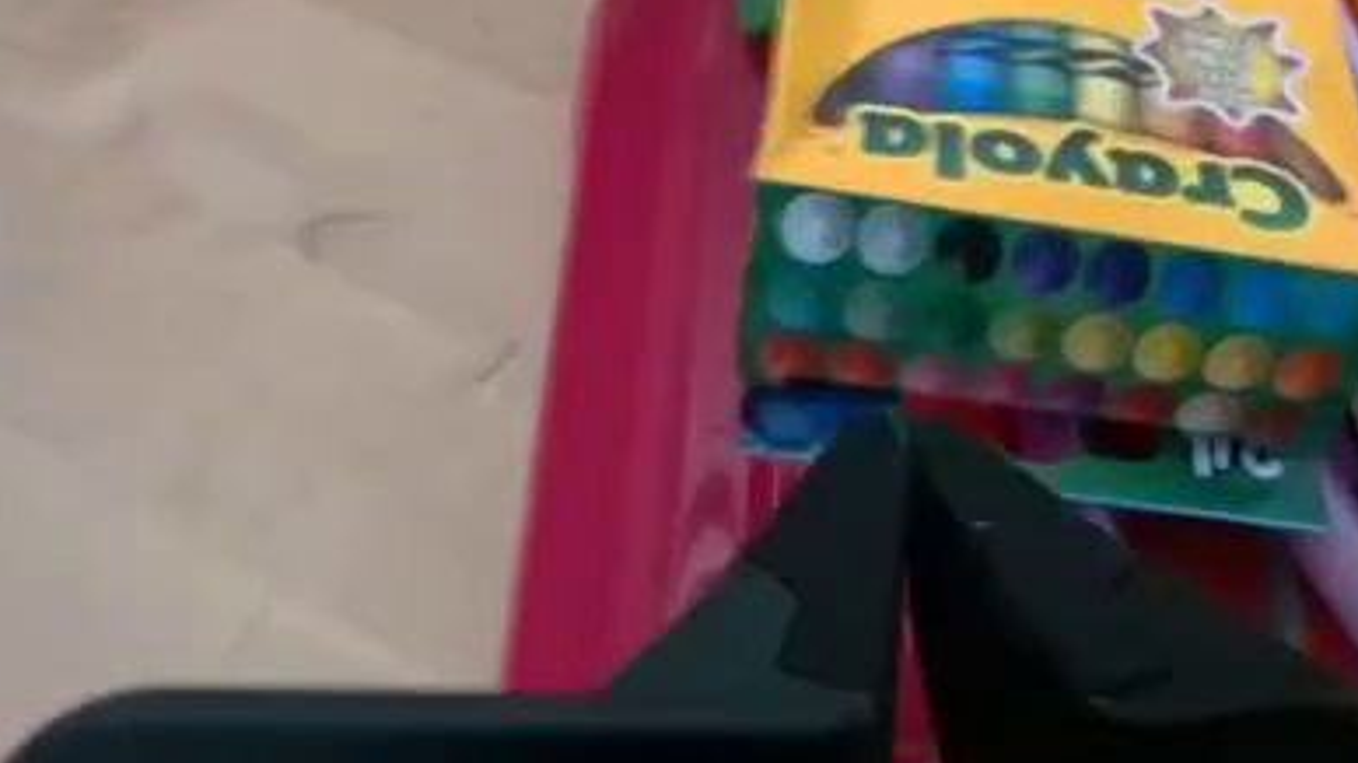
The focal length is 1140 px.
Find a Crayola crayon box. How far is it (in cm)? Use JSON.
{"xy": [1079, 232], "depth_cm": 11.7}
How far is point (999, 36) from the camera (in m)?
0.132
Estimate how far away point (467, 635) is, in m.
0.167
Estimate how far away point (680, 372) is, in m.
0.179
